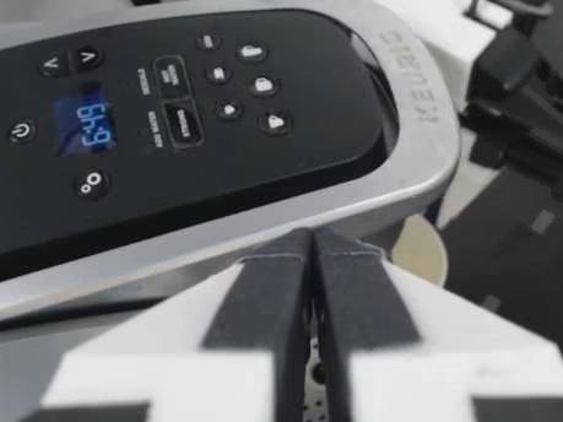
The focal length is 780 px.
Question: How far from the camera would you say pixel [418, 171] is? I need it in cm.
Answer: 25.0 cm

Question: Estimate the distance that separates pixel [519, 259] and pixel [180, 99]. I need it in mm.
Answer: 350 mm

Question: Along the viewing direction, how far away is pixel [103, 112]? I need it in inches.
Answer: 9.9 in

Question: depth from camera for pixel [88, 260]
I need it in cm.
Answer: 23.1 cm

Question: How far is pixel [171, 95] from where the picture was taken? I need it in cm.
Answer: 25.6 cm

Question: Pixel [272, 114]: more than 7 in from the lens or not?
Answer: yep

